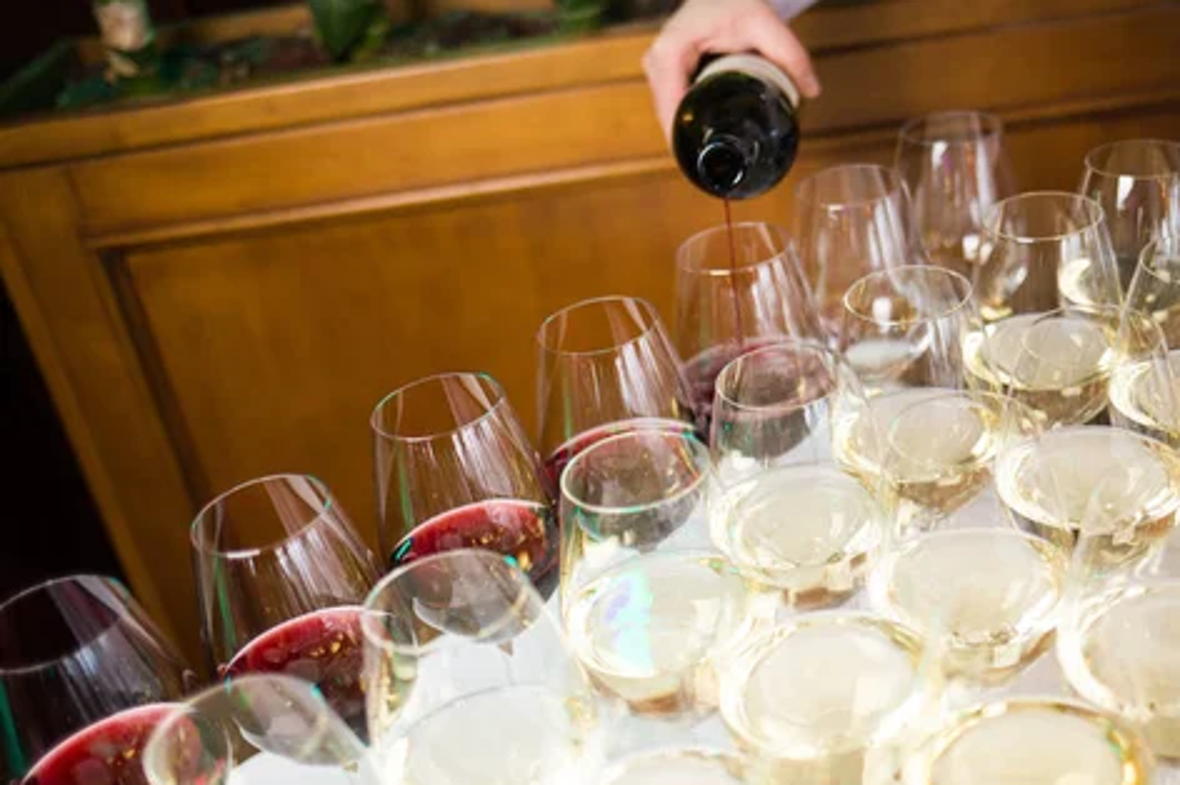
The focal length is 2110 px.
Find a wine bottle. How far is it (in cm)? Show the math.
Position in the image: (736, 128)
Edges: (721, 198), (753, 56)
Apparent size = √((753 − 721)² + (198 − 56)²) = 146 px
Physical size ≈ 7.9 cm
Depth = focal length × physical size ÷ apparent size = 2110 × 7.9 ÷ 146 = 114.2 cm
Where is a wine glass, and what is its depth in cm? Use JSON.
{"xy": [1178, 713], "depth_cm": 76.1}
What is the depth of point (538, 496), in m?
0.962
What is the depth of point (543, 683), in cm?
79.3
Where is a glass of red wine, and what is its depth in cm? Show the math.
Position in the image: (286, 586)
Edges: (243, 483), (361, 733)
Apparent size = √((361 − 243)² + (733 − 483)²) = 276 px
Physical size ≈ 11.7 cm
Depth = focal length × physical size ÷ apparent size = 2110 × 11.7 ÷ 276 = 89.4 cm
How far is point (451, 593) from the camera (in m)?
0.808
